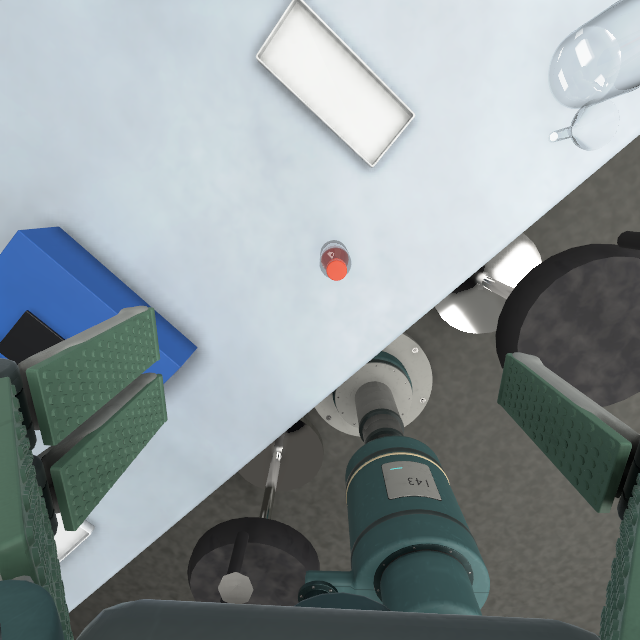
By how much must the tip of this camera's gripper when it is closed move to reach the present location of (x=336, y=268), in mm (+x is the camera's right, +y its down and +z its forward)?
(17, -94, 305)

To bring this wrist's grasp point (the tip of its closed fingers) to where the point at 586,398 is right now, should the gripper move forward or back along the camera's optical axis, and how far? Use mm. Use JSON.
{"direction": "back", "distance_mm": 45}

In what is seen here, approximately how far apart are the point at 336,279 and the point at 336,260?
0.026 m

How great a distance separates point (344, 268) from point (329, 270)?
0.020 m

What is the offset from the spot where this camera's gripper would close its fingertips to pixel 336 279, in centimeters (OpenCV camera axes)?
(1.8, -8.0, 31.0)

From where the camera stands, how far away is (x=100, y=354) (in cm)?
13.0

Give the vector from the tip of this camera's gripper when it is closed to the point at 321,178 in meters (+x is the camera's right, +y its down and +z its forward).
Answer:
(-0.002, -0.263, 0.428)

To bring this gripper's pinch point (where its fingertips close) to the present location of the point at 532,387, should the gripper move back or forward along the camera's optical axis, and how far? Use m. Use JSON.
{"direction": "back", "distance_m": 0.027}

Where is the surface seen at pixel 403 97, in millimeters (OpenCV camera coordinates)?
(131, -350, 564)

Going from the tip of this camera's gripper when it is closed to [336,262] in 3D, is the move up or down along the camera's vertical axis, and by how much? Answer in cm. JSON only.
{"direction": "up", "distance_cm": 10.2}

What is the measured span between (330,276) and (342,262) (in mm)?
25

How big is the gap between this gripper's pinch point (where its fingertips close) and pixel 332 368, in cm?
54.4

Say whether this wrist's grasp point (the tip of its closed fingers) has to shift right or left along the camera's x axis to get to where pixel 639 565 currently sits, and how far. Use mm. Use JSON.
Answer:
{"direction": "right", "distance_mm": 56}

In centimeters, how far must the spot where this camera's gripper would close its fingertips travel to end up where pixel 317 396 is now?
57.4

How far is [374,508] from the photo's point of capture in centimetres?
83.1

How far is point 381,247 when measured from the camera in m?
0.637

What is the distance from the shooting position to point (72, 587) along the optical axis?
3.002ft

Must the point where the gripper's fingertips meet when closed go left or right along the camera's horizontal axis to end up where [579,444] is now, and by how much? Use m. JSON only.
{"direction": "right", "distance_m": 0.082}

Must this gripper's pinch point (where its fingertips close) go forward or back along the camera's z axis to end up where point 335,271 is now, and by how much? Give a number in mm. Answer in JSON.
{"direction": "forward", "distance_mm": 306}

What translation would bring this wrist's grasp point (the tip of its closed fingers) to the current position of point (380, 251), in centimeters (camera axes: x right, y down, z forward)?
(10.3, -14.8, 46.5)
